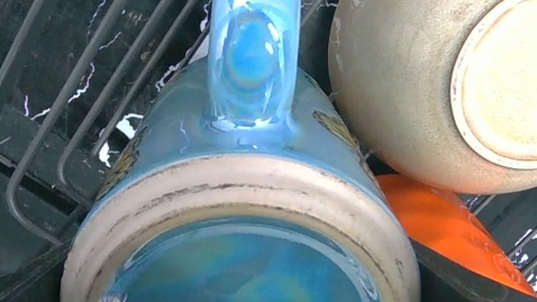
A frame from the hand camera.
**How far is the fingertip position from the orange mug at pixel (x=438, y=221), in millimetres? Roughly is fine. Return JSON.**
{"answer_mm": 77}

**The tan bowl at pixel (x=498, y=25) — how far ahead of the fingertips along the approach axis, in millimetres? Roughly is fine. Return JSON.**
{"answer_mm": 42}

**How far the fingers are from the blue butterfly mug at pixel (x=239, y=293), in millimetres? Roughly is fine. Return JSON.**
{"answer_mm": 45}

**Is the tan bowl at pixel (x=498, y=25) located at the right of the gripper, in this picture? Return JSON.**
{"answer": true}

